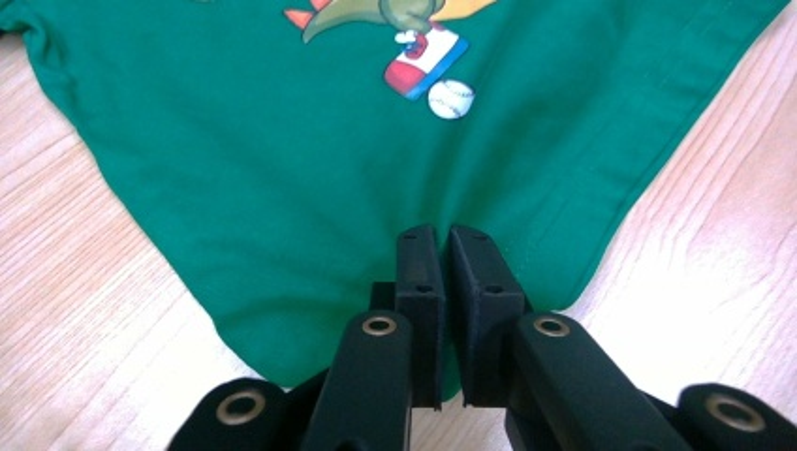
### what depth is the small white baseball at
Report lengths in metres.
0.149 m.

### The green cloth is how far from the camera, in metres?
0.138 m.

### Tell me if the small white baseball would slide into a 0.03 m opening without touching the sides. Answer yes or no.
Yes.

